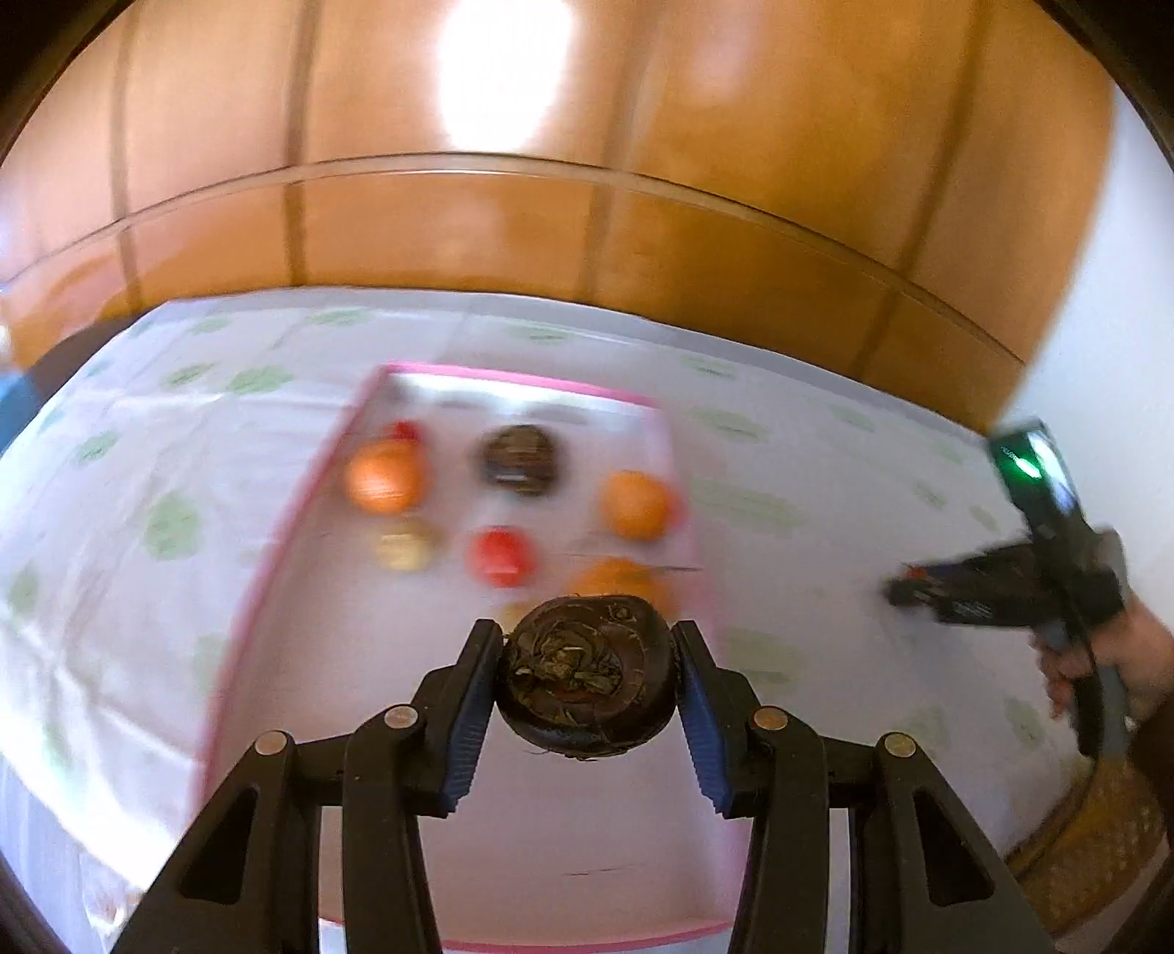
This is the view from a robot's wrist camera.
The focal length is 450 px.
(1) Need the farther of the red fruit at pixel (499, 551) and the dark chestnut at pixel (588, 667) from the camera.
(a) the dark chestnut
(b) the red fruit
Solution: (b) the red fruit
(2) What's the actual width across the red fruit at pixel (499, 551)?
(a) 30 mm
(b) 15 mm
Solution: (a) 30 mm
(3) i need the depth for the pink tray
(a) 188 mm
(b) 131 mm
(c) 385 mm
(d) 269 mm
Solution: (b) 131 mm
